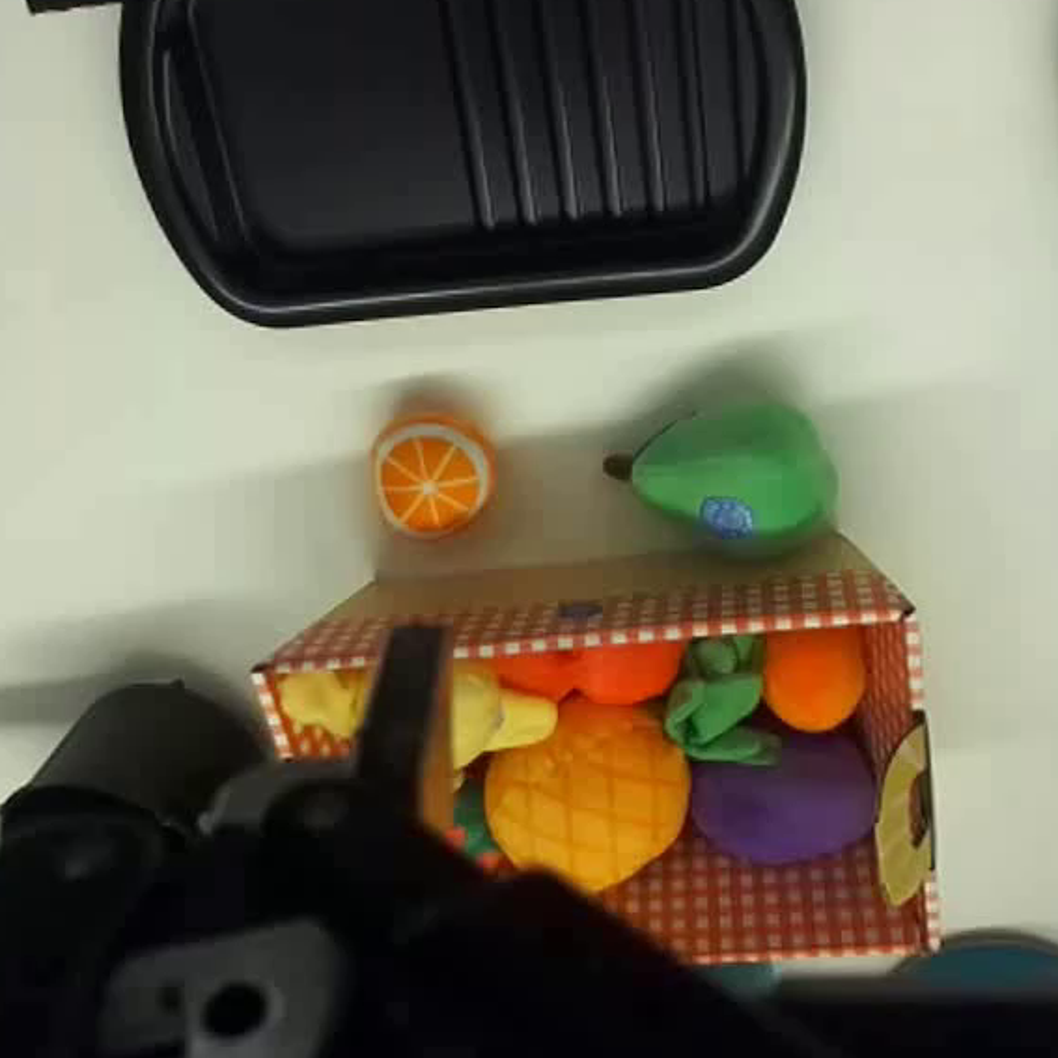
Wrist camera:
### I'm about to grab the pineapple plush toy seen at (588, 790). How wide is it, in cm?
around 9.0 centimeters

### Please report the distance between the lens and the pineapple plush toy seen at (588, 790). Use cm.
around 59.2 centimeters

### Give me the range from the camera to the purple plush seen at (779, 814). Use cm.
around 60.4 centimeters

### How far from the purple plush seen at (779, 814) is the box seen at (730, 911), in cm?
around 5.4 centimeters

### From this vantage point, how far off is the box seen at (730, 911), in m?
around 0.620 meters

